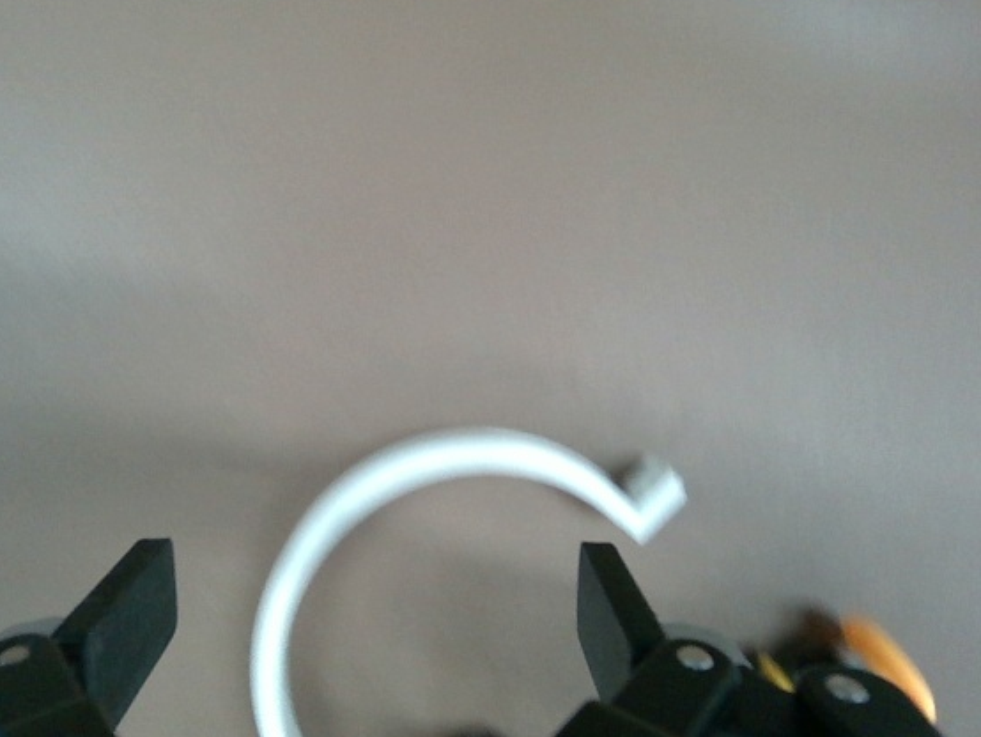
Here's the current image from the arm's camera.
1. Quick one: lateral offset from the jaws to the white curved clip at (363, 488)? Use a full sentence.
Seen from the wrist camera, the white curved clip at (363, 488) is offset from the fingertips by 0.9cm left.
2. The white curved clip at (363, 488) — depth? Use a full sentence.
Seen from the camera, the white curved clip at (363, 488) lies at a depth of 23.8cm.
